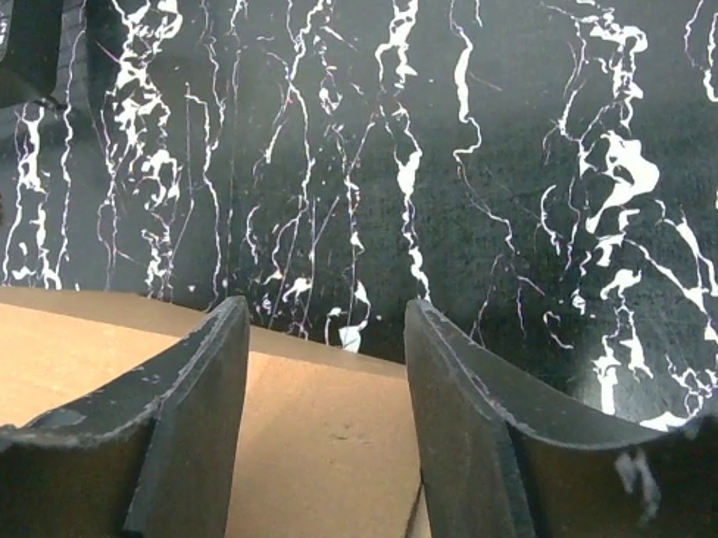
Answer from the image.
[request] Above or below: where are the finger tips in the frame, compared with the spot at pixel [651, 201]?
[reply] below
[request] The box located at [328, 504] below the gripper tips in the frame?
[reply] yes
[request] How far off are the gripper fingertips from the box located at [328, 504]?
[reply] around 5.0cm
